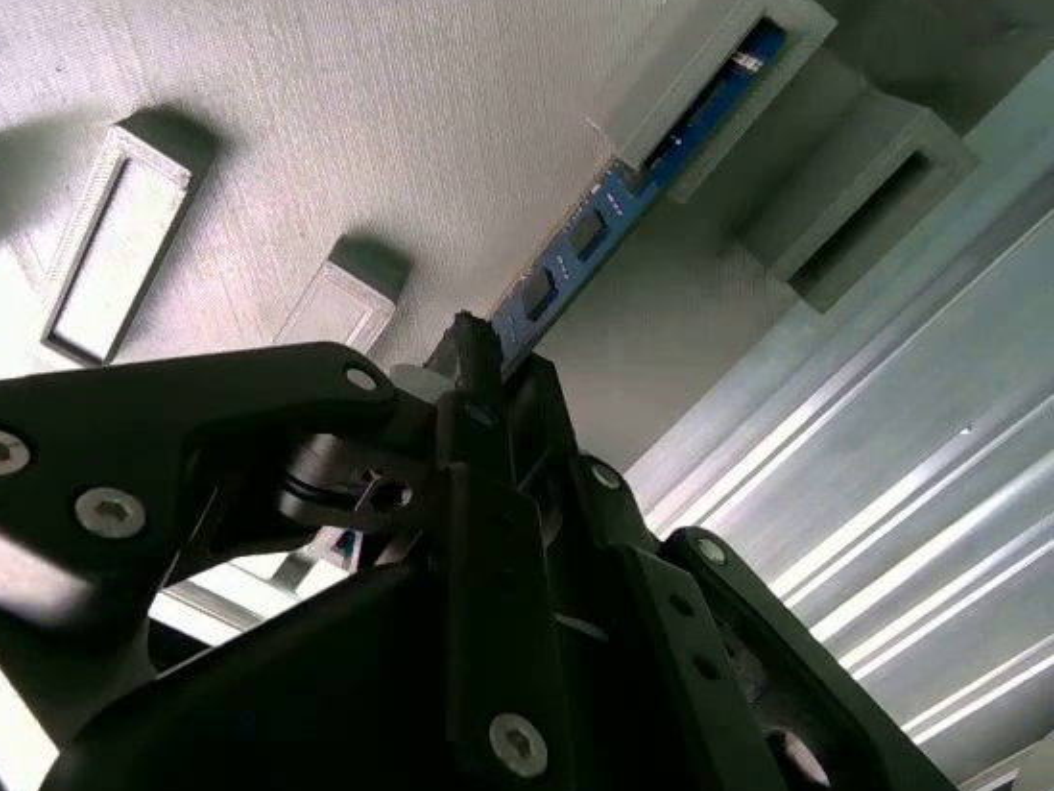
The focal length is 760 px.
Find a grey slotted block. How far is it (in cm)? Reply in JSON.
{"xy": [889, 160], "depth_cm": 12.7}
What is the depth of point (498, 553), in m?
0.090
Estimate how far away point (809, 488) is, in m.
0.199
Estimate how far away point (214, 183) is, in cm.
15.9
